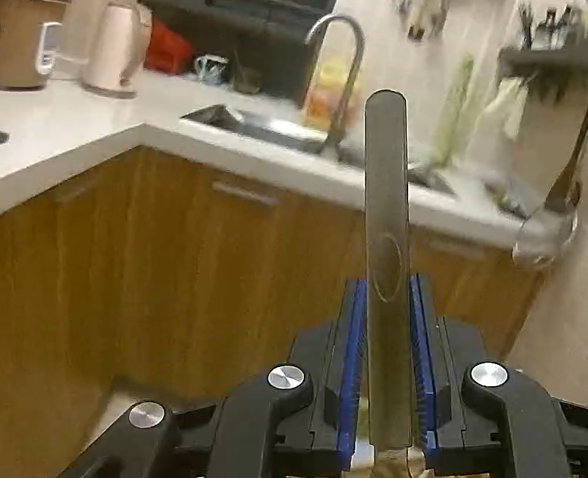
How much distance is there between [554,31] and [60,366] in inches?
53.44

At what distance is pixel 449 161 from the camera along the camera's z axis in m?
1.421

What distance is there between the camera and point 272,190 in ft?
3.217

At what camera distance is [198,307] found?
3.681 feet

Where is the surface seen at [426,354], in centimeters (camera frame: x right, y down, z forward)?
(2.7, 2.5, 9.0)

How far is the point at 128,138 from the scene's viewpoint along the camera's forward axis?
2.900 ft

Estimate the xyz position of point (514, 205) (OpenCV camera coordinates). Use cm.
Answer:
(56.1, -7.8, 105.3)

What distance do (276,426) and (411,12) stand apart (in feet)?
4.912

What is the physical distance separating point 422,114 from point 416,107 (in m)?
0.033

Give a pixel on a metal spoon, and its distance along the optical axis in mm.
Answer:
(387, 206), 127 mm

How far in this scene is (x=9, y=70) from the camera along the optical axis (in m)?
0.830

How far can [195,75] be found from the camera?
1491 millimetres

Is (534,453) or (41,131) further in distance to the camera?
(41,131)

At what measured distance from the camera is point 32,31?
32.32 inches

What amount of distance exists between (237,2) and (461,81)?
0.823 meters

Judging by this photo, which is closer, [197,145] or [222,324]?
[197,145]

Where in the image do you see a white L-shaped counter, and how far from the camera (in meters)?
(44, 140), 0.651 meters

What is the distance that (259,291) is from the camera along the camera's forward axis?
1086 millimetres

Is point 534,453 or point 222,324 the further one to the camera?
point 222,324
